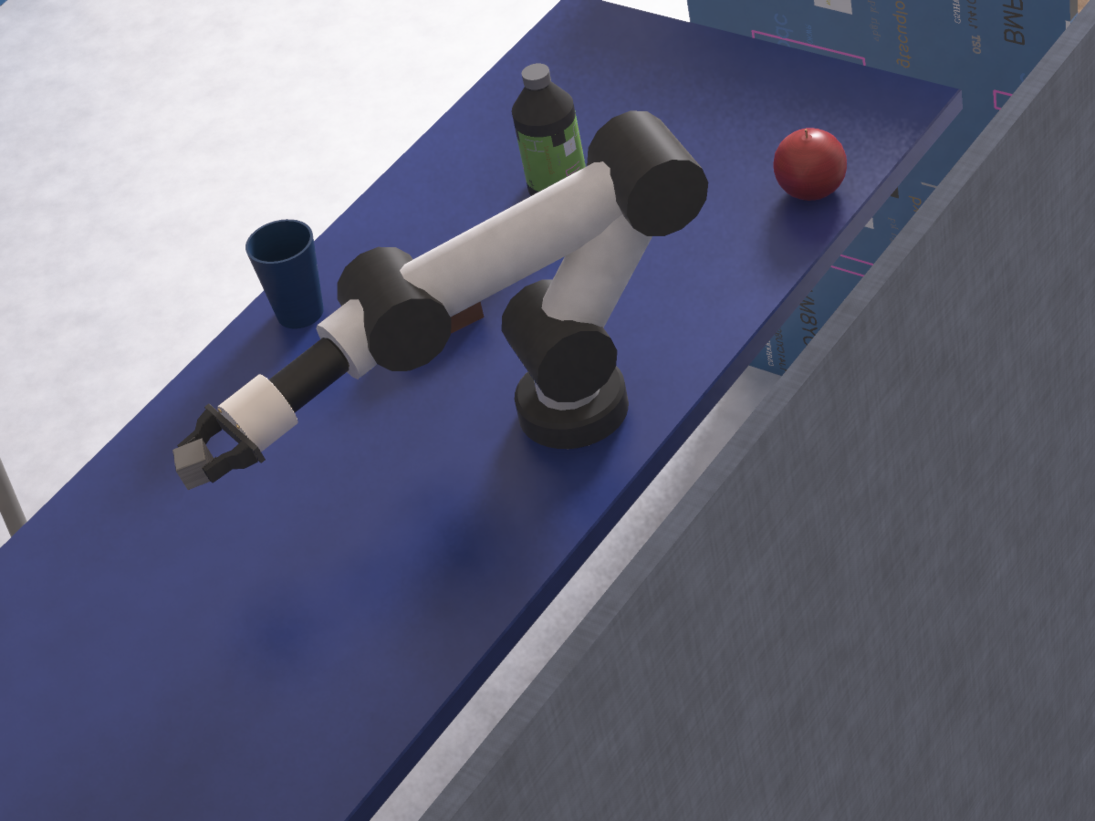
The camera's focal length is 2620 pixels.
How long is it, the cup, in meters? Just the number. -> 0.11
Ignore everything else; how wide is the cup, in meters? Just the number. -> 0.06
